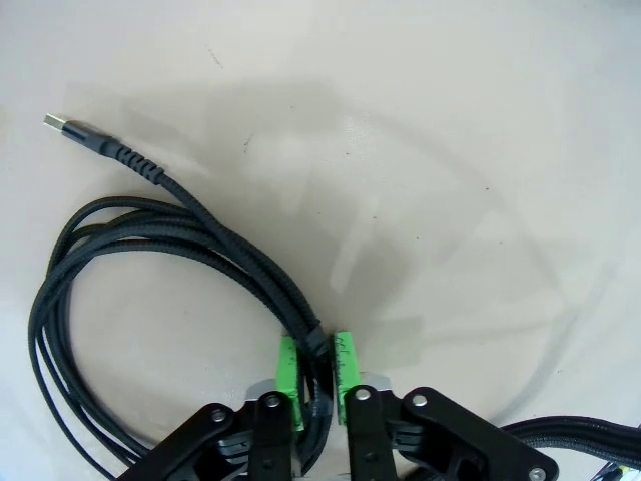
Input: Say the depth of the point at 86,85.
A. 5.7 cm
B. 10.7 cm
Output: B
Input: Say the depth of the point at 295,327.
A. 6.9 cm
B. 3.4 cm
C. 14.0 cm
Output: C
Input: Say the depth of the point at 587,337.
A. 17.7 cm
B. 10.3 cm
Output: A
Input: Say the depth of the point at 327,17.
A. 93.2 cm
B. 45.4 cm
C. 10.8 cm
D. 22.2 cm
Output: C
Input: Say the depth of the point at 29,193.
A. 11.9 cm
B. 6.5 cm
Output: A
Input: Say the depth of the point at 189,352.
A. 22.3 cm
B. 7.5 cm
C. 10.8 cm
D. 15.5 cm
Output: D
